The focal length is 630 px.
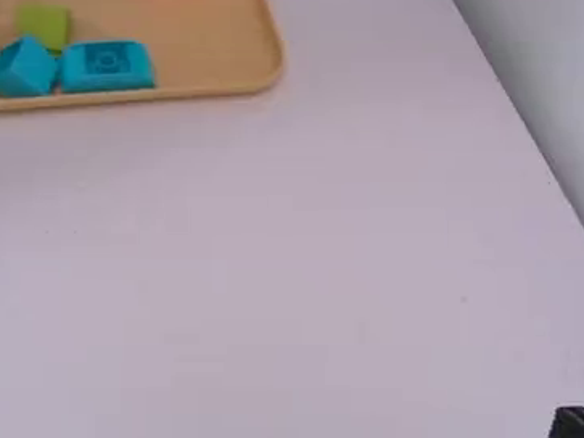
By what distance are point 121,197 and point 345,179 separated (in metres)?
0.151

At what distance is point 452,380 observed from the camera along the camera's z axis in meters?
0.375

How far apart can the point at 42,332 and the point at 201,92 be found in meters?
0.198

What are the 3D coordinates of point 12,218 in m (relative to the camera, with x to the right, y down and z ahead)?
(-0.169, 0.000, 0.368)

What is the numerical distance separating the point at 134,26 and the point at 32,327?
24.4cm

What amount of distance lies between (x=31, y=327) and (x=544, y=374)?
0.302 meters

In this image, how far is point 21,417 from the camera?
31.2 centimetres

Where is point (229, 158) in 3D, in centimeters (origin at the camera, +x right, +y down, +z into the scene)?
(-4.3, -4.1, 42.5)

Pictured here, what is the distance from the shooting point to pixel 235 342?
0.358 m

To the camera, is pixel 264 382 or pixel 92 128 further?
pixel 92 128

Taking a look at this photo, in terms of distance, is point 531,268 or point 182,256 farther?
point 531,268

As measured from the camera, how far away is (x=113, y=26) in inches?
18.24

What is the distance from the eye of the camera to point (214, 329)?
0.359 m

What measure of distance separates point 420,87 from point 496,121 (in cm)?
6.3

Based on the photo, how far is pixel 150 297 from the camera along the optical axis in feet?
1.185

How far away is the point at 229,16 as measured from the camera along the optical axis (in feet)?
1.620

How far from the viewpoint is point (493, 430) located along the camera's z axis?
0.365 metres

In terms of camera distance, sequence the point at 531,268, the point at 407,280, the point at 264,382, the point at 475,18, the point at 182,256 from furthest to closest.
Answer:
the point at 475,18 → the point at 531,268 → the point at 407,280 → the point at 182,256 → the point at 264,382

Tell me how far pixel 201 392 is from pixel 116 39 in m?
0.267

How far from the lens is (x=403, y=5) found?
0.550 meters

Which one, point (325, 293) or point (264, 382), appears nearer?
point (264, 382)

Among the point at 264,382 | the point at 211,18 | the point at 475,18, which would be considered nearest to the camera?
the point at 264,382

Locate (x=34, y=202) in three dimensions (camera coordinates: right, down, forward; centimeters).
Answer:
(-15.8, -1.0, 37.7)
